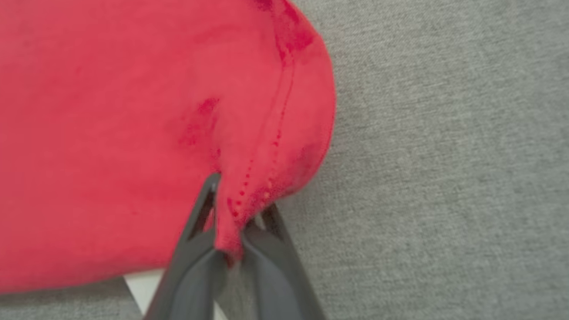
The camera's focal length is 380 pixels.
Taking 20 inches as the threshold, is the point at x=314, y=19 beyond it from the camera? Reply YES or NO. NO
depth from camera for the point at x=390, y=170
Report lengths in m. 0.134 metres
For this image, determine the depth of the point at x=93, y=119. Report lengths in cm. 16.4 centimetres
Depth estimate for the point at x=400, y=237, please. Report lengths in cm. 12.5 centimetres
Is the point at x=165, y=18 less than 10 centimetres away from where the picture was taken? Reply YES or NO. NO
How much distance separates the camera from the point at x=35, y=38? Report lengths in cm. 20.3 centimetres
